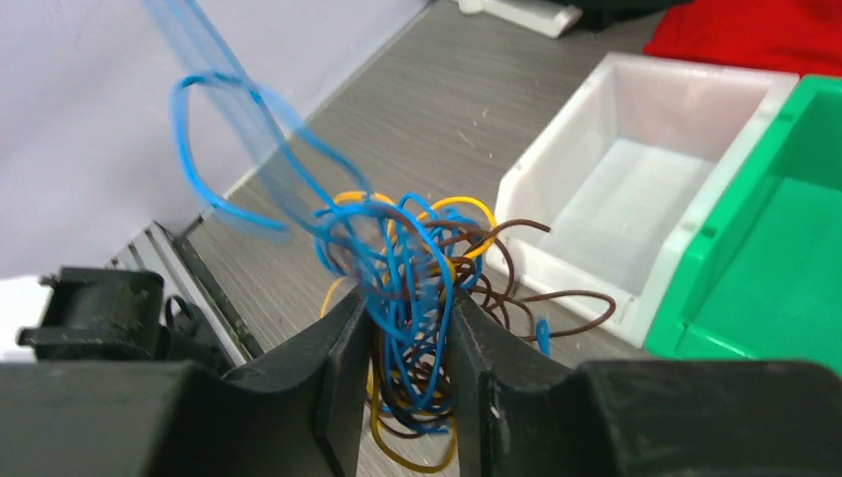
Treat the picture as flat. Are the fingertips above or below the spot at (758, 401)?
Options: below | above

above

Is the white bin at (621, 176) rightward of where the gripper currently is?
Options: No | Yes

Yes

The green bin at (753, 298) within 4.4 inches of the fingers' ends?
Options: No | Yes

No

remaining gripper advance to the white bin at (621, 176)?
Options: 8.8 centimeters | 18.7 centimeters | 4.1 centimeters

18.7 centimeters

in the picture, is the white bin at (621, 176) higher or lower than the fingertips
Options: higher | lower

higher

